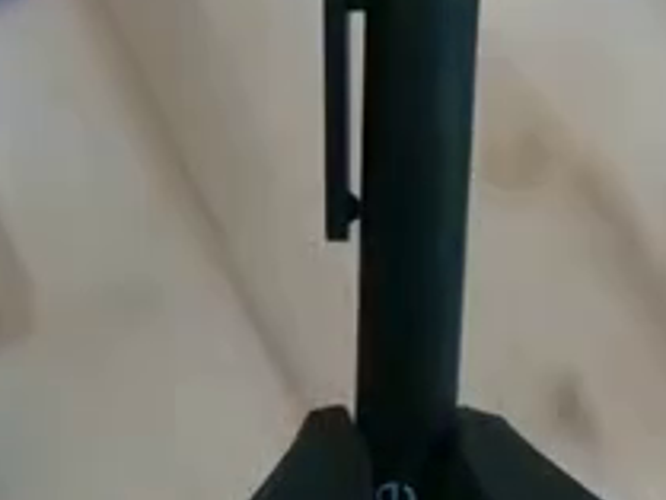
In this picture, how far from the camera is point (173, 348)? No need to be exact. From the lens, point (173, 348) is about 297 mm away.
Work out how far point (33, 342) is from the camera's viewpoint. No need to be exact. From the lens, point (33, 342) is about 296 mm away.
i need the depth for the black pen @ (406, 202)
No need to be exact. From the lens, the black pen @ (406, 202) is about 92 mm away.
